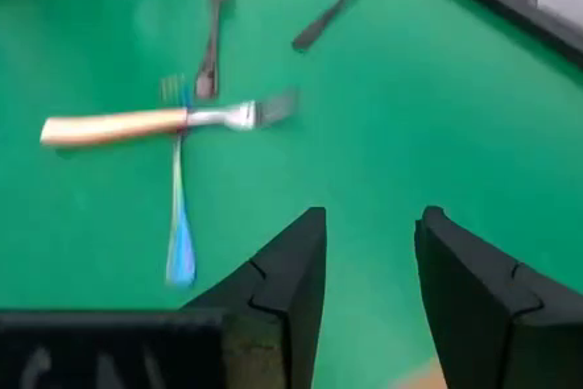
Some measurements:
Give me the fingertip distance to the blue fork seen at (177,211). about 8.7 inches
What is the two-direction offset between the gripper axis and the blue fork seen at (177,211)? left 4.6 inches and down 3.4 inches
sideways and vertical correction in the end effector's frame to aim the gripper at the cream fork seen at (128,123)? left 6.7 inches and down 1.6 inches
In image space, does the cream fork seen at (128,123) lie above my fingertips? yes
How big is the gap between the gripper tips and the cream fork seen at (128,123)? about 11.4 inches
